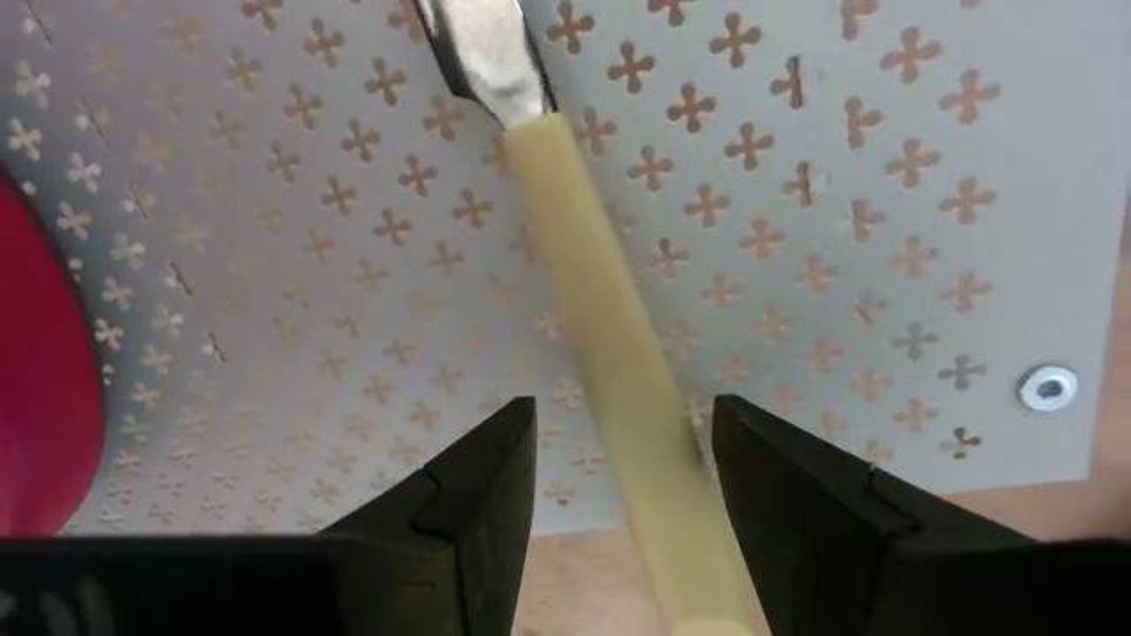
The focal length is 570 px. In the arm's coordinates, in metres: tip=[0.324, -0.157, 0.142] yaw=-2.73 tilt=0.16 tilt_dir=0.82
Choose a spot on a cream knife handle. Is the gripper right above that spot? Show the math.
Cream knife handle: pixel (668, 493)
Spot straight below the gripper: (623, 417)
Error right in the image ≈ 0.010 m
Error up in the image ≈ -0.013 m
Image right, in the arm's axes = (cos(yaw), sin(yaw)) = (cos(-2.73), sin(-2.73)) = (-0.916, -0.400)
Image up, in the arm's axes = (-sin(yaw), cos(yaw)) = (0.400, -0.916)
Move = error right * image right + error up * image up = 0.010 * (-0.916, -0.400) + (-0.013) * (0.400, -0.916) = (-0.014, 0.008) m
Target = tip + move = (0.324, -0.157) + (-0.014, 0.008) = (0.310, -0.149) m
Length of the move = sqrt((-0.014)^2 + 0.008^2) = 0.016 m
Lined up (within 0.02 m)? 0.016 < 0.02, so yes
